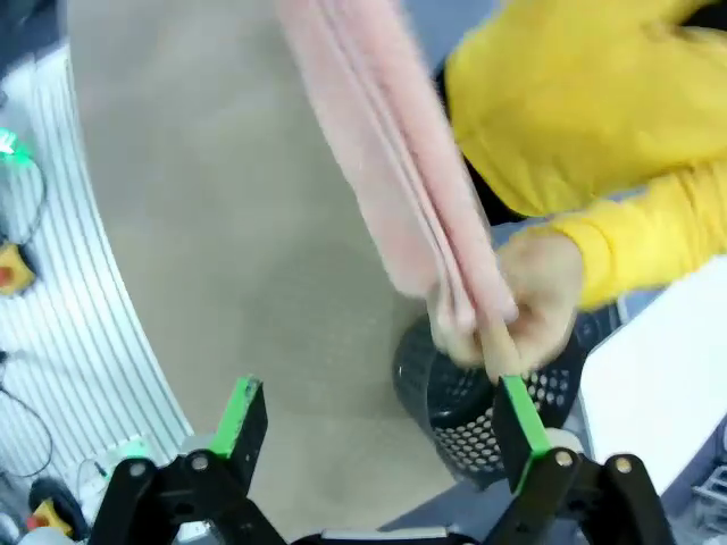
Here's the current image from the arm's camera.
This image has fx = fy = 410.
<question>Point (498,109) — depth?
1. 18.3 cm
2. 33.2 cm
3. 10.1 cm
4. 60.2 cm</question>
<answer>4.</answer>
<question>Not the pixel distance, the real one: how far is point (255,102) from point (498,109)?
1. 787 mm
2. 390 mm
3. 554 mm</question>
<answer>2.</answer>
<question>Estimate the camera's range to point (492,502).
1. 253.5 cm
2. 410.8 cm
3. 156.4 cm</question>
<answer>3.</answer>
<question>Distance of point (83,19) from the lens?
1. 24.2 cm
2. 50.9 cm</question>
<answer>2.</answer>
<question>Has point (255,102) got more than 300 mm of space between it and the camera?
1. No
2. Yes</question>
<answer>2.</answer>
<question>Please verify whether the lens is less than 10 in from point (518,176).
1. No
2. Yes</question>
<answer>1.</answer>
